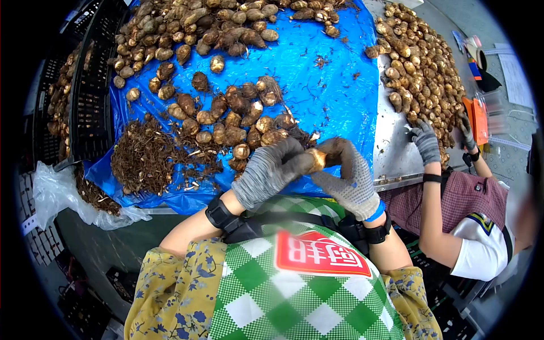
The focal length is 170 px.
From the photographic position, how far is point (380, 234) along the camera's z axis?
243 mm

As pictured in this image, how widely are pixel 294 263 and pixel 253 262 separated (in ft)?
0.154

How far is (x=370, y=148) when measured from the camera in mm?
455

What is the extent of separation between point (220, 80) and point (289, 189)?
33.2 centimetres

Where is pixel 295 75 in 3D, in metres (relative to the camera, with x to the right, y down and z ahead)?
(0.045, -0.249, 0.396)

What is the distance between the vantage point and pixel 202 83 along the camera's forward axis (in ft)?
1.141

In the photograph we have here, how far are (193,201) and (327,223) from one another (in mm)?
327

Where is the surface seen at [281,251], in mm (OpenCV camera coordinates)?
(3, 95, 193)

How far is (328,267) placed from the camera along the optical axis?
0.583 ft

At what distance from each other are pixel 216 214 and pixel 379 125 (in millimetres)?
489

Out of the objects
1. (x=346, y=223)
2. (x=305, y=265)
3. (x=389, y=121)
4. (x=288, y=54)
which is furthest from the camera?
(x=389, y=121)

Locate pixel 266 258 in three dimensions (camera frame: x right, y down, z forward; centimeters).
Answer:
(-1.4, 9.9, 18.3)

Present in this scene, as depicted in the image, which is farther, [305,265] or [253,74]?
[253,74]

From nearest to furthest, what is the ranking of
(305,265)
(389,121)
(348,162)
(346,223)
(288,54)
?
(305,265) < (348,162) < (346,223) < (288,54) < (389,121)

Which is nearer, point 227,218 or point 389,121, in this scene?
point 227,218

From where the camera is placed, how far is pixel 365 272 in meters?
0.170

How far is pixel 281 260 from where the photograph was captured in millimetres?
182

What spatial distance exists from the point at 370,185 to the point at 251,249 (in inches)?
7.54

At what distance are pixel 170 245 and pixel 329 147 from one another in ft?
0.999

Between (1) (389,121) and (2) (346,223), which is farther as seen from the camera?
(1) (389,121)

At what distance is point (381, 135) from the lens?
17.70 inches

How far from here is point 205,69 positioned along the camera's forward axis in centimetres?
36.7

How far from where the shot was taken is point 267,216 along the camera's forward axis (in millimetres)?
304
